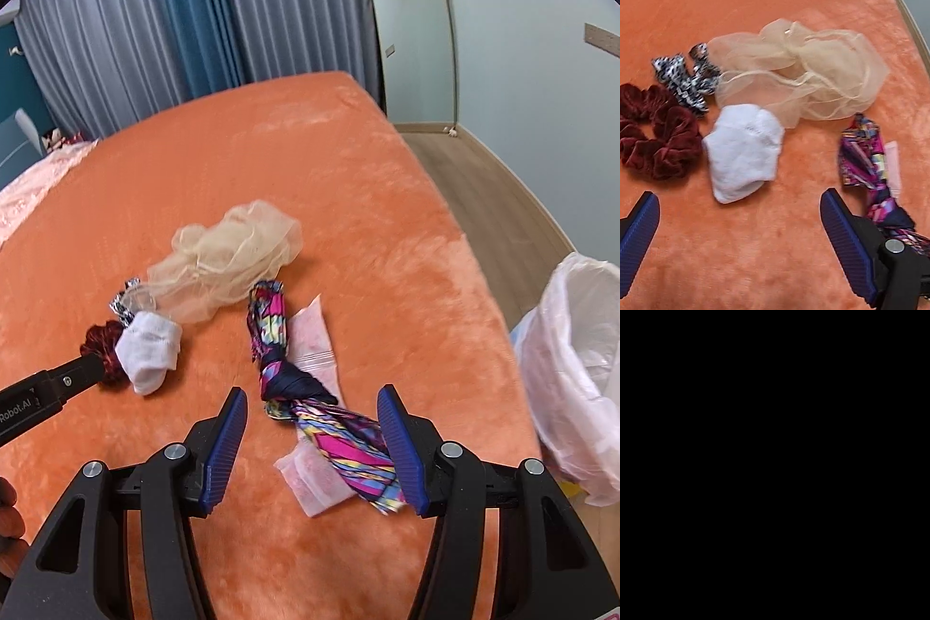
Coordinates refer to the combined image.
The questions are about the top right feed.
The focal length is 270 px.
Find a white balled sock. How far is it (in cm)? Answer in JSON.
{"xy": [744, 151], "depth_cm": 18.3}
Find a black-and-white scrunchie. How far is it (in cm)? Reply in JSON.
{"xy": [685, 77], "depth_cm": 22.8}
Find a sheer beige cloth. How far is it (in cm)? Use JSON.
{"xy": [803, 73], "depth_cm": 23.5}
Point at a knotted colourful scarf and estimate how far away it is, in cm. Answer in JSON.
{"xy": [864, 160], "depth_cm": 21.4}
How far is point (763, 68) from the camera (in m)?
0.238
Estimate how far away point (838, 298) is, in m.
0.176
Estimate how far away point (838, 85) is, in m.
0.225
